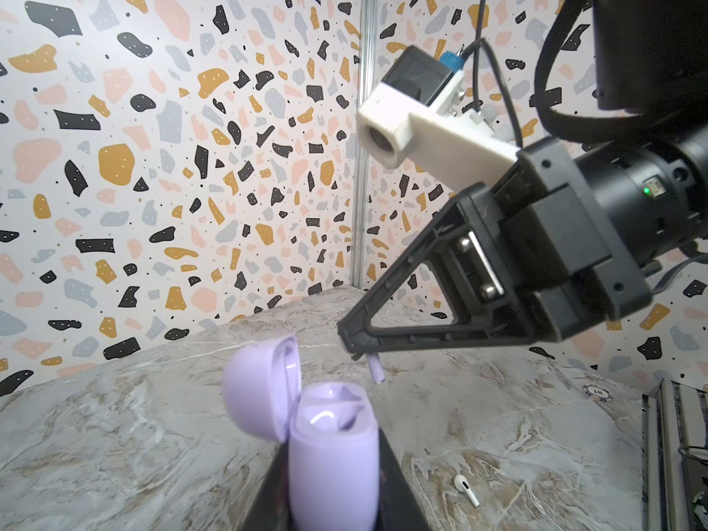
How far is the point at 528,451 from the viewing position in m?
0.404

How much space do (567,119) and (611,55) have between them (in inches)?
0.97

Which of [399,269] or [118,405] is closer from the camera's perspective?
[399,269]

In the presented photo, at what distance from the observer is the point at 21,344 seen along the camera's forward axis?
435 millimetres

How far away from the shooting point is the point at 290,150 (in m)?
0.753

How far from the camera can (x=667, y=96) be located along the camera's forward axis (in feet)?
0.430

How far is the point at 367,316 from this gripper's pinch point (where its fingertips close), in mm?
63

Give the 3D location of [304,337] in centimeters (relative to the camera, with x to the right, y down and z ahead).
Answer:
(-11.1, 15.0, 63.9)

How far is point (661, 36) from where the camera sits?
125 millimetres

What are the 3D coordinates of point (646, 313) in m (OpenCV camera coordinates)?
(0.546, 0.086, 0.600)

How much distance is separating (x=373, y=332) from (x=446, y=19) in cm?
85.9

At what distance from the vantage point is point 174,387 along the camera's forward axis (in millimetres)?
458

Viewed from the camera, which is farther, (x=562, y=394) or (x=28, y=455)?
(x=562, y=394)

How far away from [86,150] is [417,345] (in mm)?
601

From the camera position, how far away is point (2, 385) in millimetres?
423

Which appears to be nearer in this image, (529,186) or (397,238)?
(529,186)

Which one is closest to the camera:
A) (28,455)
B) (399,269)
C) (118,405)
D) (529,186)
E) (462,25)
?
(529,186)

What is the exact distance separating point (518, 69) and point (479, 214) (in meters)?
0.723

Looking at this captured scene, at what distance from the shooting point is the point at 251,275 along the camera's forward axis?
73.6cm

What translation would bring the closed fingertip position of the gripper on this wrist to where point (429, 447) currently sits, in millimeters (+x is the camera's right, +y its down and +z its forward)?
(107, 172, 304)

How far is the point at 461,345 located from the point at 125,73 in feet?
2.098

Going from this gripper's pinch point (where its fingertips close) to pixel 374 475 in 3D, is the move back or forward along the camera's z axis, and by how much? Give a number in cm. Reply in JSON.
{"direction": "back", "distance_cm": 2.8}

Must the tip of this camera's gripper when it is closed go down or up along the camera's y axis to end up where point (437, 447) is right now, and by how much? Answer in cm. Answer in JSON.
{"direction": "down", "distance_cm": 17.2}

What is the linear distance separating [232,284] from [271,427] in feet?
2.281

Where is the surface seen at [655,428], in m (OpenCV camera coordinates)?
(0.453, 0.231, 0.476)

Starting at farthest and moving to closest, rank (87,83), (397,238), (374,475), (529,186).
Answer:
1. (397,238)
2. (87,83)
3. (529,186)
4. (374,475)

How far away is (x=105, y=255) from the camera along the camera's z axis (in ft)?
1.647
